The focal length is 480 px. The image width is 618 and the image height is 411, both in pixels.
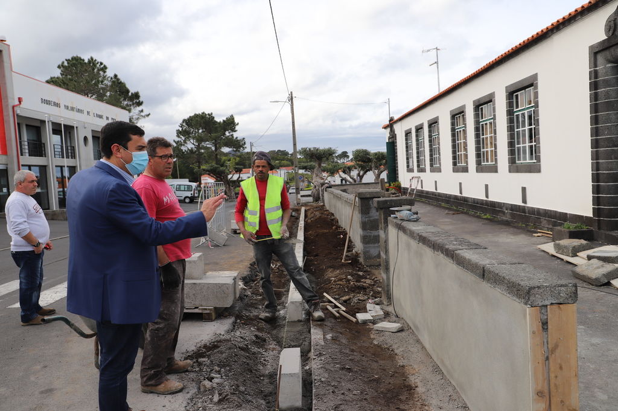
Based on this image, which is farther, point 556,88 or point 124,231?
point 556,88

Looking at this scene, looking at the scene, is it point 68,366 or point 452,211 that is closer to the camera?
point 68,366

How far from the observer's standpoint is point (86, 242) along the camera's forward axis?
2.80 meters

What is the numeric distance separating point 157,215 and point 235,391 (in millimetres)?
1625

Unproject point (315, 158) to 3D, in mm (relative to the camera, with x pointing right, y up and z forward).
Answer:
(416, 2819, 28734)

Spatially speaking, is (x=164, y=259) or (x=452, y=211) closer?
(x=164, y=259)

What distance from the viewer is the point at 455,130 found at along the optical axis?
17219 mm

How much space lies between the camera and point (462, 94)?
15898 mm

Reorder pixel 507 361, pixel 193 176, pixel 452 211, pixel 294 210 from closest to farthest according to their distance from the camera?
pixel 507 361 → pixel 452 211 → pixel 294 210 → pixel 193 176

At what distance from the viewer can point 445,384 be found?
363 cm

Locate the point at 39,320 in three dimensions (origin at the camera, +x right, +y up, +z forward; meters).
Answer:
(-3.24, -1.39, 5.78)

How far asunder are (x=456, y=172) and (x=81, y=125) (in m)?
24.9

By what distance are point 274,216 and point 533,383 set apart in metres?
3.73

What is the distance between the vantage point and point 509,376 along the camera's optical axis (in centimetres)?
252

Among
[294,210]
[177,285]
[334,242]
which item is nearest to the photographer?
[177,285]

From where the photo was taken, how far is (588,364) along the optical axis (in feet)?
11.9

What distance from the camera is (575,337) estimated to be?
7.52 ft

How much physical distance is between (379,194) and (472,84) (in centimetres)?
798

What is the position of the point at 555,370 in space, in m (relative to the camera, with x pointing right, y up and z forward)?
(1.17, -0.78, 2.28)

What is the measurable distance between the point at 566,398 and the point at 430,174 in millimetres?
18643

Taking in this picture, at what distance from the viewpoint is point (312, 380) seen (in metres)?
4.07

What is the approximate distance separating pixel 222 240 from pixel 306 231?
3.68 meters

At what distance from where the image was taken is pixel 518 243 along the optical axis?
9047 mm
